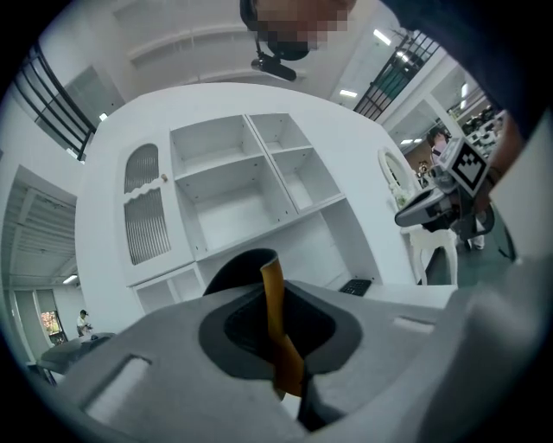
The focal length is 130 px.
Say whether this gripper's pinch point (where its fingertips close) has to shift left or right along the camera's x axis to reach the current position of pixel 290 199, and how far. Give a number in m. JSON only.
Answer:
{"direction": "right", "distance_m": 0.049}

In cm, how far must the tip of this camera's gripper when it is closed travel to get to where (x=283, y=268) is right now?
62.5

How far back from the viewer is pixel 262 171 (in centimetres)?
62.5

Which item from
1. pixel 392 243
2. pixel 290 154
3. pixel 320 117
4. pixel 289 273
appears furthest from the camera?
pixel 320 117

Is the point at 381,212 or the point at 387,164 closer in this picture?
the point at 381,212

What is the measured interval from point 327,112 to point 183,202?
5.152ft

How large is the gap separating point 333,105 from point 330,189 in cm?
145.2

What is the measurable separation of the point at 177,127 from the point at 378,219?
1453 millimetres

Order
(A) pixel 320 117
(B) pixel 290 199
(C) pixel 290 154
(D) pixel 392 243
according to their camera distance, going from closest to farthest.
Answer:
(B) pixel 290 199 → (C) pixel 290 154 → (D) pixel 392 243 → (A) pixel 320 117

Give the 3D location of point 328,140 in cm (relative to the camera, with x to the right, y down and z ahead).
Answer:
(45.0, -68.6, 97.6)

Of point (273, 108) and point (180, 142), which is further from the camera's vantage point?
point (273, 108)

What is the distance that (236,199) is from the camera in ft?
2.304

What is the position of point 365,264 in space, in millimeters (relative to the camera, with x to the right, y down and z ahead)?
(488, 240, 611)

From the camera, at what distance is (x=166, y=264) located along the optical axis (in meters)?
0.334

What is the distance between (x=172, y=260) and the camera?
1.128 ft

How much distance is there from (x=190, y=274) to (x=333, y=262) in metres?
0.819

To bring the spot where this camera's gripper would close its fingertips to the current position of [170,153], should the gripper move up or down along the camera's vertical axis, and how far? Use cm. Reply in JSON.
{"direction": "up", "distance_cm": 33.5}

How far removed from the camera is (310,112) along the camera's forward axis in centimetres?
104.3

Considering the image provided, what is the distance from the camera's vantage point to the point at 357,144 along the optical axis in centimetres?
107.9

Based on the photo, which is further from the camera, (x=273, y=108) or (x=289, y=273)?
(x=273, y=108)

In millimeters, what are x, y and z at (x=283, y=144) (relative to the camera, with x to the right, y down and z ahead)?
(52, -534, 846)

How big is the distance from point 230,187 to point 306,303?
27.31 inches

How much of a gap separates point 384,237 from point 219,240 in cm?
119.1

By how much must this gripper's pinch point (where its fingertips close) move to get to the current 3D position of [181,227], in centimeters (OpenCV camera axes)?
(-32.3, -3.1, 26.6)

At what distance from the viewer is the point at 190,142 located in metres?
0.574

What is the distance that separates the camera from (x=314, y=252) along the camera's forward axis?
0.759 metres

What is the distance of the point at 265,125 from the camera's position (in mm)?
698
